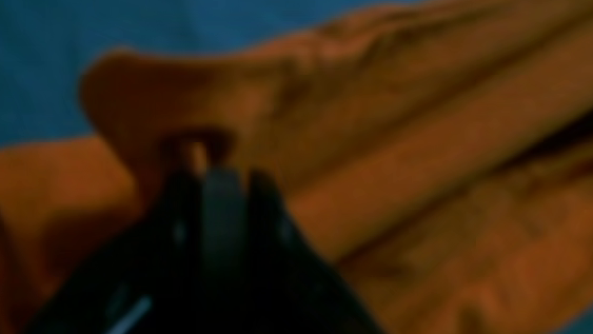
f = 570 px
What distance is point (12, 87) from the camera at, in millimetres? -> 180 millimetres
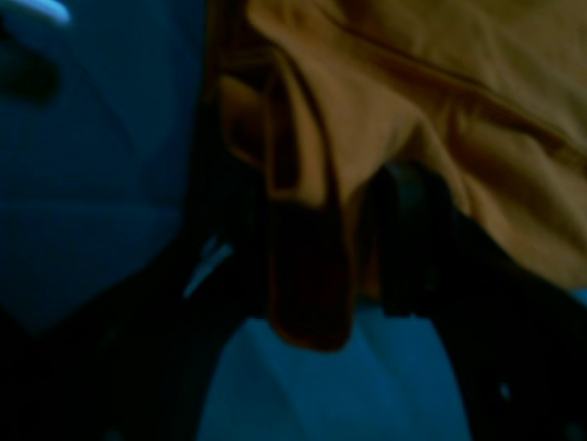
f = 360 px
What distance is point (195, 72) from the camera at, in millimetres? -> 116 millimetres
